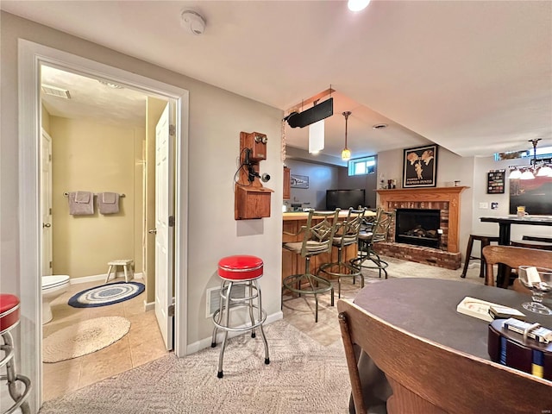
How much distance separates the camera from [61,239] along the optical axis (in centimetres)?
322

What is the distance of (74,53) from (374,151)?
19.6ft

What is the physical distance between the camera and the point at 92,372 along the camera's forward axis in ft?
5.39

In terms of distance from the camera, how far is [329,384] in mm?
1557

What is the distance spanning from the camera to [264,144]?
6.77 ft

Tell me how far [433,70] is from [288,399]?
248 cm

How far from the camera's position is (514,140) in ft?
11.5

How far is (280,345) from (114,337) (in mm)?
1499

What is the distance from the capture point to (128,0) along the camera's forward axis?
3.66ft

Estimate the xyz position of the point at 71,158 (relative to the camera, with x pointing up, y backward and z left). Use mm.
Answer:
(698, -3266, 2934)

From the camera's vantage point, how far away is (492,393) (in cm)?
37

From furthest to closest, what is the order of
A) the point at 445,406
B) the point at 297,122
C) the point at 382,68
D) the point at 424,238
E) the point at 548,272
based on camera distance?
1. the point at 424,238
2. the point at 297,122
3. the point at 382,68
4. the point at 548,272
5. the point at 445,406

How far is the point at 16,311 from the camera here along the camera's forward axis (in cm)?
110

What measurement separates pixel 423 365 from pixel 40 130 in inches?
79.5

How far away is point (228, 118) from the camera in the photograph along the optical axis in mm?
1996

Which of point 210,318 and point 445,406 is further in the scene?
point 210,318

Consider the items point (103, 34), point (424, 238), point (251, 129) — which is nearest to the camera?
point (103, 34)

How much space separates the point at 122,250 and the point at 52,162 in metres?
1.53

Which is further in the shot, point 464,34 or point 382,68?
point 382,68

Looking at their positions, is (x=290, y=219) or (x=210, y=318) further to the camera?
(x=290, y=219)

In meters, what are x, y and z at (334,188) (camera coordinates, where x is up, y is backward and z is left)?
(0.64, -7.91, -2.02)

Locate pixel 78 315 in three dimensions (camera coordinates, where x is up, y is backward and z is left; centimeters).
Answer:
(-115, -242, 209)

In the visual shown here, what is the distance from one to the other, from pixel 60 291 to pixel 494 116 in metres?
5.04
